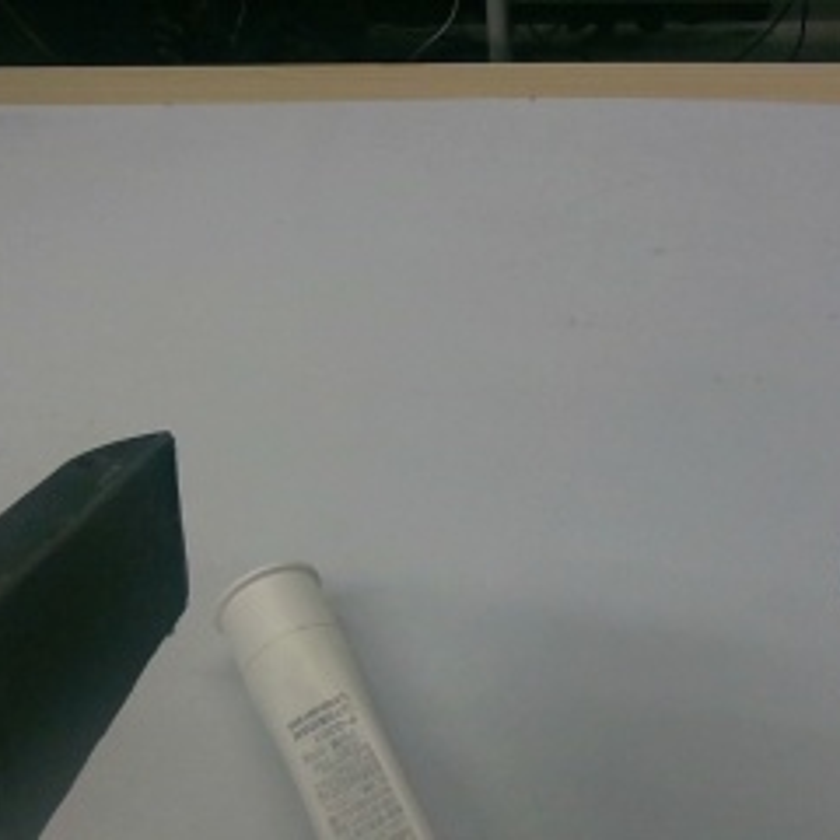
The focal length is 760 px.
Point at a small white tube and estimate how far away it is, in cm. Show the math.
Pixel: (316, 719)
Edge pixels: (273, 735), (366, 694)
Span in pixels = sqrt((366 - 273)**2 + (735 - 694)**2) = 102 px
Physical span ~ 2.0 cm
Depth = focal length * physical span / span in pixels = 760 * 2.0 / 102 = 14.9 cm
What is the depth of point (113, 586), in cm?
7.7
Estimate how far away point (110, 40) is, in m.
1.353
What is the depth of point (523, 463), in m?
0.223
